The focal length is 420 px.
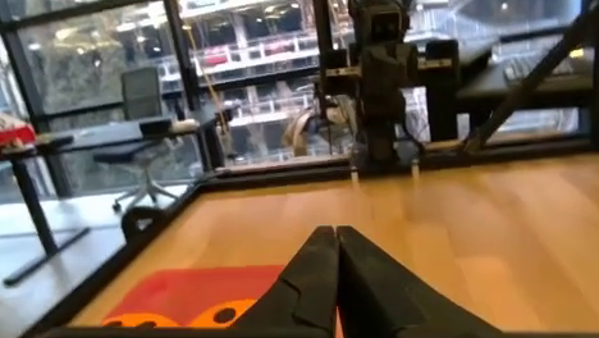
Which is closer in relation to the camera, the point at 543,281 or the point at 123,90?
the point at 543,281

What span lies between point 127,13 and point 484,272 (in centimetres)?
286.7

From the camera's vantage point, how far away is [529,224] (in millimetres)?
429

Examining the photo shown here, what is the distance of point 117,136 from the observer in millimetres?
1942

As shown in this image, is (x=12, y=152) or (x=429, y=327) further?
(x=12, y=152)

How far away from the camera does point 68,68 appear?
113.11 inches

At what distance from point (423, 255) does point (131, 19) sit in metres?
2.791

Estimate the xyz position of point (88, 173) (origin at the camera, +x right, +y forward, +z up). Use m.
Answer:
(-1.594, 3.087, -0.034)

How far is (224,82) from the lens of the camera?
2620mm

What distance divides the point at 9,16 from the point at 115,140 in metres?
1.775

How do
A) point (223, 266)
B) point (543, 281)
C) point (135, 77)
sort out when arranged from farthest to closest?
1. point (135, 77)
2. point (223, 266)
3. point (543, 281)

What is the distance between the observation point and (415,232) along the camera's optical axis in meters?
0.462

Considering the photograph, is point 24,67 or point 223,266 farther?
point 24,67

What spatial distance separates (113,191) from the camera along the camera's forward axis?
10.160 feet

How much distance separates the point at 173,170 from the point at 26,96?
4.213 ft

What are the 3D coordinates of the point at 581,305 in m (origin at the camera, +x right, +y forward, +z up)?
(0.219, 0.322, -0.106)

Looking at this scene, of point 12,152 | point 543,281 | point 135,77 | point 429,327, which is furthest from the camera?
point 135,77

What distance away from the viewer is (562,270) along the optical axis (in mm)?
360

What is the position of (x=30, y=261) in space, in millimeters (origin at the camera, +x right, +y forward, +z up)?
(-1612, 2418, -555)

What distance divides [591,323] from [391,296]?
1.063 ft

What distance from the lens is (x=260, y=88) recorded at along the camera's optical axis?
259.1 centimetres

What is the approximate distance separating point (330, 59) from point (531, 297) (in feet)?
1.200

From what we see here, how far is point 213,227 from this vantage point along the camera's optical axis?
567 millimetres
